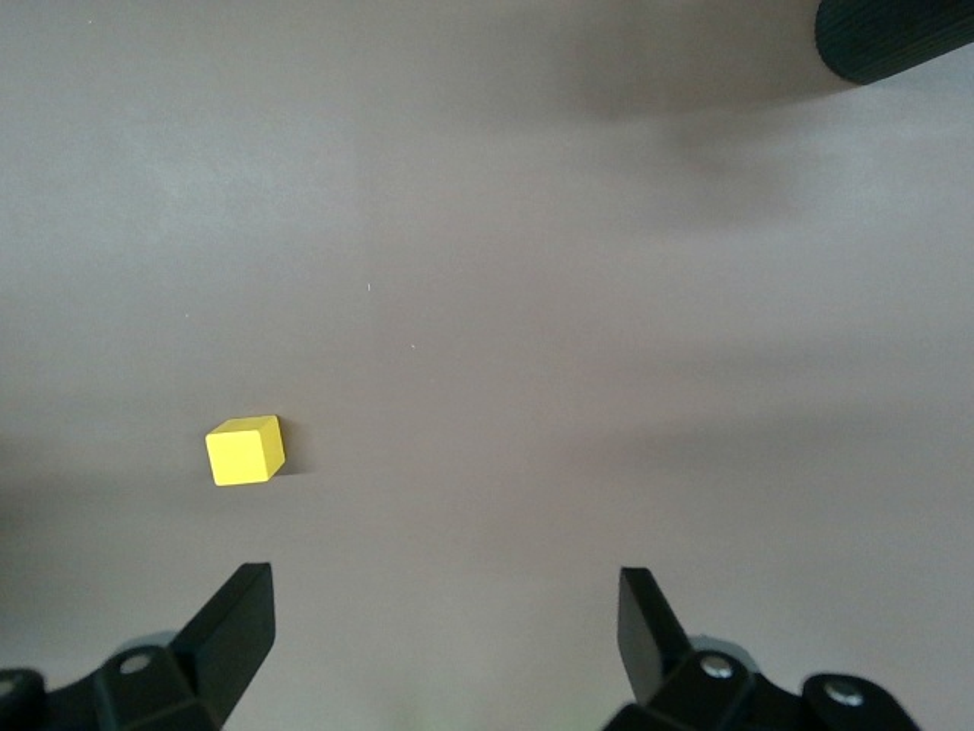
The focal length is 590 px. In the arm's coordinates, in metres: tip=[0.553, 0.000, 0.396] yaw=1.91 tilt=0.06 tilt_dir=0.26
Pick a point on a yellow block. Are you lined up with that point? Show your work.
Yellow block: at (245, 448)
Going straight down, the gripper lands at: (476, 356)
Gap right in the picture ~ -0.204 m
Gap up in the picture ~ -0.071 m
Picture right, in the arm's axes = (cos(yaw), sin(yaw)) = (cos(1.91), sin(1.91)) = (-0.333, 0.943)
Picture up, in the arm's axes = (-sin(yaw), cos(yaw)) = (-0.943, -0.333)
Move = gap right * picture right + gap up * picture up = -0.204 * (-0.333, 0.943) + (-0.071) * (-0.943, -0.333) = (0.135, -0.169) m
Target = tip + move = (0.553, 0.000) + (0.135, -0.169) = (0.688, -0.169) m
Distance to move = sqrt(0.135**2 + (-0.169)**2) = 0.216 m
Lined up (within 0.02 m)? 0.216 >= 0.02, so no
